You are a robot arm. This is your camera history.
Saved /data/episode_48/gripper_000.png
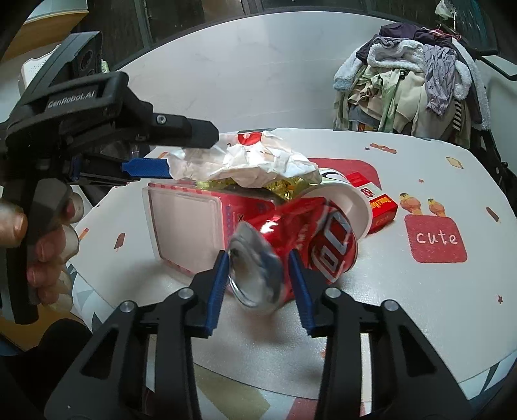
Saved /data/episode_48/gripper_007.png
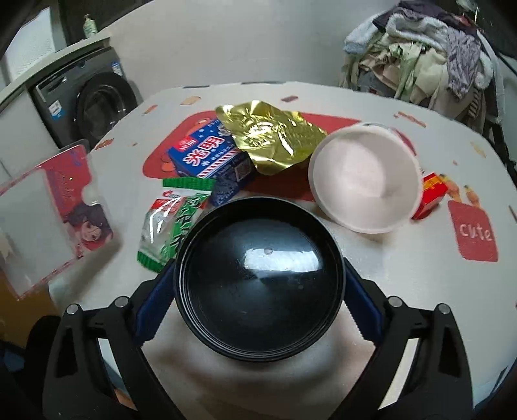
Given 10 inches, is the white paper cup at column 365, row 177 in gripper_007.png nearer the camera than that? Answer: Yep.
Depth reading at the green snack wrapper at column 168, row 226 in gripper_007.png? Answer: ~5.6 inches.
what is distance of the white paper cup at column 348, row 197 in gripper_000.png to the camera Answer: ~6.4 inches.
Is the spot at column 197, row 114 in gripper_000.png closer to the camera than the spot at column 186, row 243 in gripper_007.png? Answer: Nope.
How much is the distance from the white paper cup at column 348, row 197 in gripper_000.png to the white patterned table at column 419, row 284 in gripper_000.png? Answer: ~4.9 inches.
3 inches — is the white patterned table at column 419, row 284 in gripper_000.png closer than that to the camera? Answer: Nope.
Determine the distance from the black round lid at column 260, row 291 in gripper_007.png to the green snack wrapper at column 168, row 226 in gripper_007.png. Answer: ~3.4 inches.
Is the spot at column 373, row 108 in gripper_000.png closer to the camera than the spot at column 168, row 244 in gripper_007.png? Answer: Nope.
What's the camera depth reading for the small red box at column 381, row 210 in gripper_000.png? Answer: ~7.9 inches.
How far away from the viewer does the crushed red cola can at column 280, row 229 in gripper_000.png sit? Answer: ~4.8 inches.
